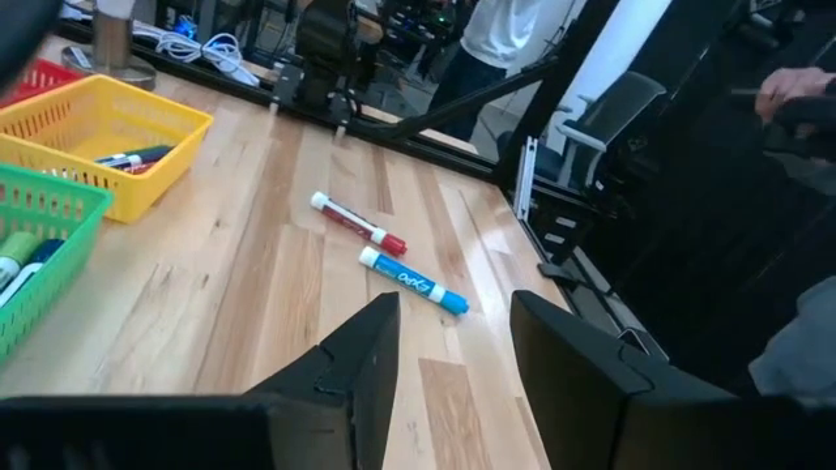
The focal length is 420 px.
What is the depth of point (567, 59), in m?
0.68
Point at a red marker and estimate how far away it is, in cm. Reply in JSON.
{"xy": [323, 204], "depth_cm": 47.8}
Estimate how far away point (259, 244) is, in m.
0.40
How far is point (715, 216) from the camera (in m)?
2.10
